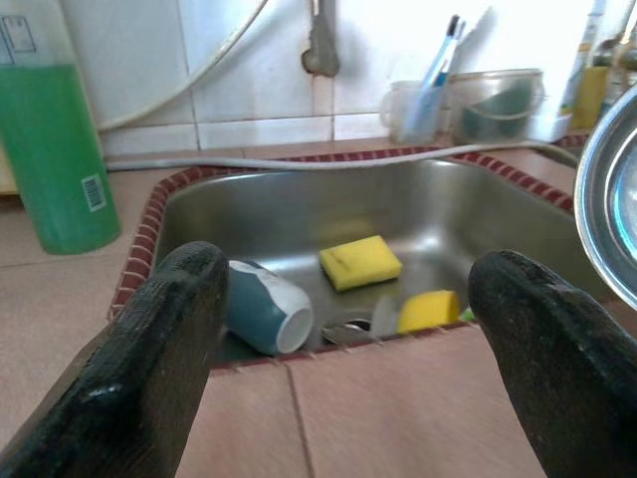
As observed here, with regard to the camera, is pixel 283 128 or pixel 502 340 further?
pixel 283 128

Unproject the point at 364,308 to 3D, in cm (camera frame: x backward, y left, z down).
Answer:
(-50.1, -5.2, 8.8)

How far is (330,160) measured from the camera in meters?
0.513

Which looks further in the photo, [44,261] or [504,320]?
[44,261]

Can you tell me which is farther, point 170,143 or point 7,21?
point 170,143

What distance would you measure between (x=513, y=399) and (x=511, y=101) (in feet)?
1.669

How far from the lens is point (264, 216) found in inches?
20.09

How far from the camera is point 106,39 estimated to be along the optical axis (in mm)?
455

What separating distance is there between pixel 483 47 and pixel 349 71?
0.205 m

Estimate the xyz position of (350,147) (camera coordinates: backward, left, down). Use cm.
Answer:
(-55.3, -3.8, -12.3)

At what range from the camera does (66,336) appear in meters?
0.222

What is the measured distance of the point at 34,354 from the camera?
0.210 metres

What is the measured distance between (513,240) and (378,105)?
26.4 centimetres

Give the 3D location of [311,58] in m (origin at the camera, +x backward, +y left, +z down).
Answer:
(-0.485, 0.015, -0.217)

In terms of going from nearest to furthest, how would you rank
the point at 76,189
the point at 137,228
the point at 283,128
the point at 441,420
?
1. the point at 441,420
2. the point at 76,189
3. the point at 137,228
4. the point at 283,128

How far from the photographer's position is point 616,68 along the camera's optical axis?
0.606 metres

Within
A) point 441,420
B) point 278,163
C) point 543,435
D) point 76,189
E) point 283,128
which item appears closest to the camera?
point 543,435

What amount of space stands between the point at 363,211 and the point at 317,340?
0.627 feet

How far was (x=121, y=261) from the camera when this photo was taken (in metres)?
0.293

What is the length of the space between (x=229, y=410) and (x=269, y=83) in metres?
0.445

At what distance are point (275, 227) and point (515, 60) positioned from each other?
41.8 centimetres

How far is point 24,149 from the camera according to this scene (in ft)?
0.856

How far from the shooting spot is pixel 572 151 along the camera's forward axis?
1.955 feet
